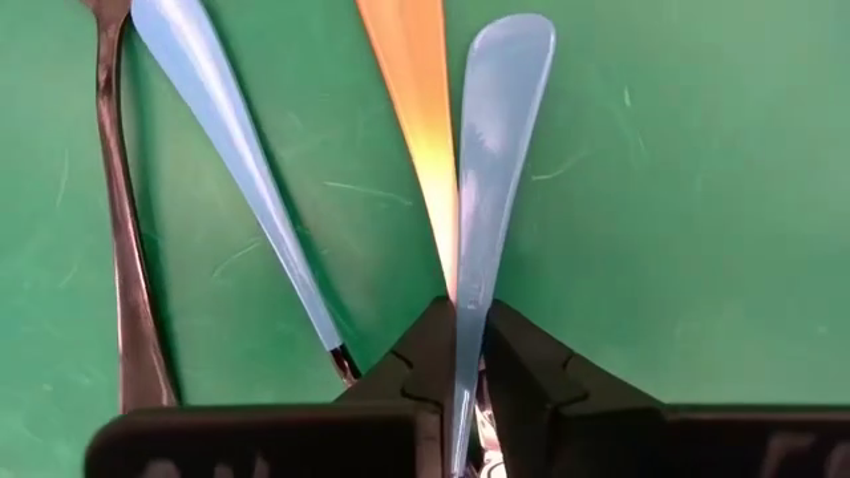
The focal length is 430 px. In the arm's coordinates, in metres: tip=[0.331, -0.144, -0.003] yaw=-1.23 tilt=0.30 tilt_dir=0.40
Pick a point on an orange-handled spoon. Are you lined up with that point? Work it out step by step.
Orange-handled spoon: at (413, 92)
Spot straight below the gripper: (469, 318)
Offset right in the image ≈ -0.013 m
Offset up in the image ≈ 0.052 m
Image right, in the arm's axes = (cos(yaw), sin(yaw)) = (cos(-1.23), sin(-1.23)) = (0.334, -0.942)
Image up, in the arm's axes = (-sin(yaw), cos(yaw)) = (0.942, 0.334)
Move = offset right · image right + offset up · image up = -0.013 · (0.334, -0.942) + 0.052 · (0.942, 0.334) = (0.045, 0.030) m
Target = tip + move = (0.331, -0.144) + (0.045, 0.030) = (0.376, -0.114) m
Distance to move = √(0.045² + 0.030²) = 0.054 m
Lined up (within 0.02 m)? 0.054 ≥ 0.02, so no
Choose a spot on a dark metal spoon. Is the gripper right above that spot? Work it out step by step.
Dark metal spoon: at (120, 266)
Spot straight below the gripper: (469, 318)
Offset right in the image ≈ -0.086 m
Offset up in the image ≈ 0.014 m
Image right, in the arm's axes = (cos(yaw), sin(yaw)) = (cos(-1.23), sin(-1.23)) = (0.334, -0.942)
Image up, in the arm's axes = (-sin(yaw), cos(yaw)) = (0.942, 0.334)
Move = offset right · image right + offset up · image up = -0.086 · (0.334, -0.942) + 0.014 · (0.942, 0.334) = (-0.016, 0.086) m
Target = tip + move = (0.331, -0.144) + (-0.016, 0.086) = (0.315, -0.058) m
Distance to move = √((-0.016)² + 0.086²) = 0.087 m
Lined up (within 0.02 m)? 0.087 ≥ 0.02, so no
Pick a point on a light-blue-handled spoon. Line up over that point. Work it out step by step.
Light-blue-handled spoon: at (494, 146)
Spot straight below the gripper: (469, 318)
Offset right in the image ≈ 0.005 m
Offset up in the image ≈ 0.041 m
Image right, in the arm's axes = (cos(yaw), sin(yaw)) = (cos(-1.23), sin(-1.23)) = (0.334, -0.942)
Image up, in the arm's axes = (-sin(yaw), cos(yaw)) = (0.942, 0.334)
Move = offset right · image right + offset up · image up = 0.005 · (0.334, -0.942) + 0.041 · (0.942, 0.334) = (0.040, 0.009) m
Target = tip + move = (0.331, -0.144) + (0.040, 0.009) = (0.371, -0.135) m
Distance to move = √(0.040² + 0.009²) = 0.041 m
Lined up before the move (within 0.02 m)? 0.041 ≥ 0.02, so no
